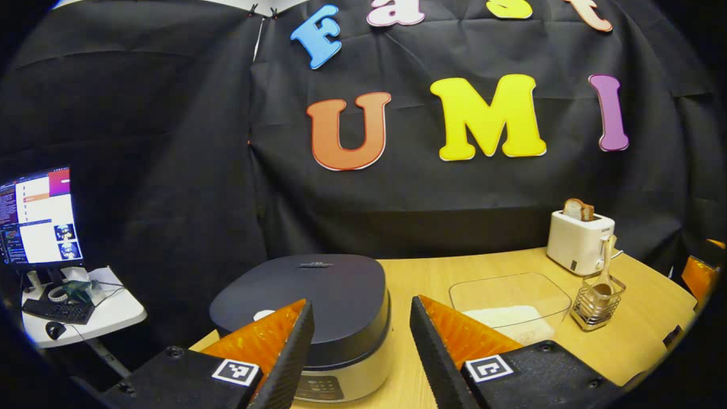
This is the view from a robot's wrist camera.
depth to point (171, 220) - 0.71 metres
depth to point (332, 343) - 0.18 metres
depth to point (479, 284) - 0.52 metres
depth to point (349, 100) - 0.79 metres
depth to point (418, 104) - 0.71 metres
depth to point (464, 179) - 0.70 metres
